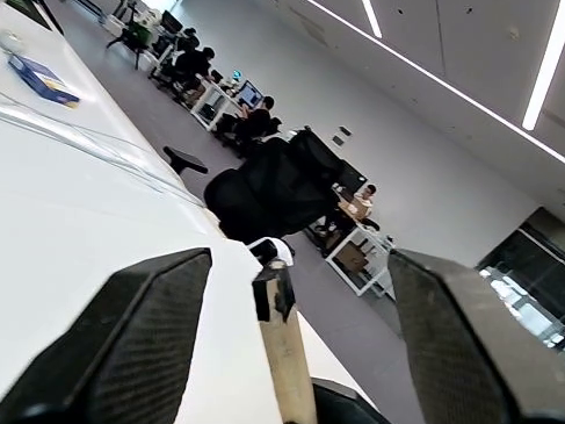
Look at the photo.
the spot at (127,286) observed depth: 6.7 cm
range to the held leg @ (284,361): 15.8 cm
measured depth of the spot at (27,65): 67.7 cm
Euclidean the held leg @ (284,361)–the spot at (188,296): 9.2 cm
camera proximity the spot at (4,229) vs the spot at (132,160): the spot at (4,229)
